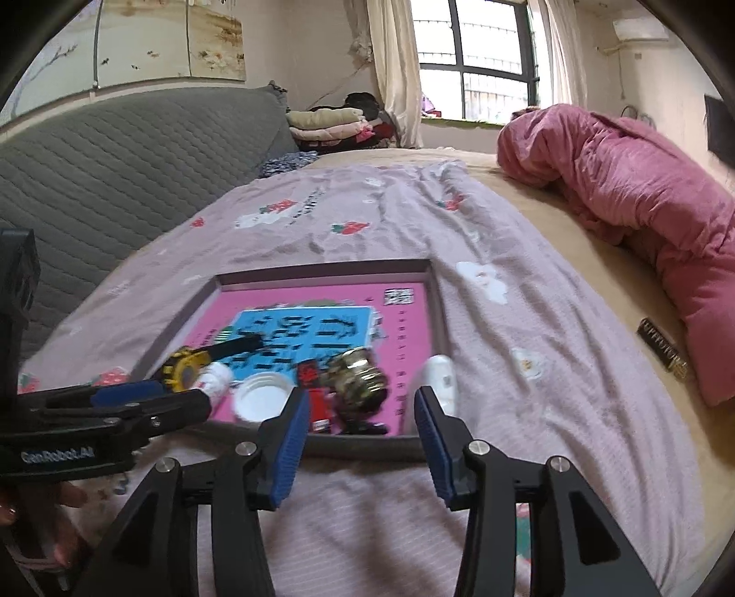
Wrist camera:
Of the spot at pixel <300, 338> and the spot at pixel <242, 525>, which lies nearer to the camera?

spot at pixel <242, 525>

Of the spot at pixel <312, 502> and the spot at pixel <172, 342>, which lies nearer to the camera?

spot at pixel <312, 502>

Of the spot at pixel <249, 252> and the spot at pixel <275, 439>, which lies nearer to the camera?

spot at pixel <275, 439>

